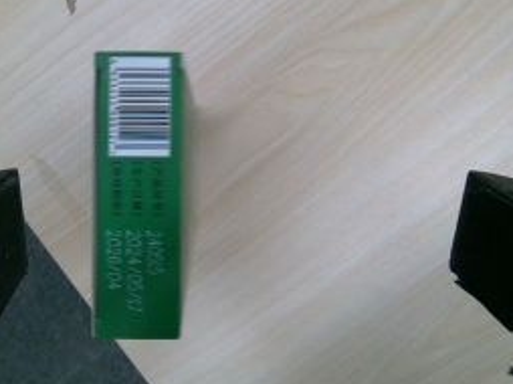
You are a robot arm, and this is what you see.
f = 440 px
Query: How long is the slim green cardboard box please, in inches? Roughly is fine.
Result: 4
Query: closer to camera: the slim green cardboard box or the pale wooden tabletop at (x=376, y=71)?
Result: slim green cardboard box
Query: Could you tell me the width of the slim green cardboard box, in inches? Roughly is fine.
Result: 1
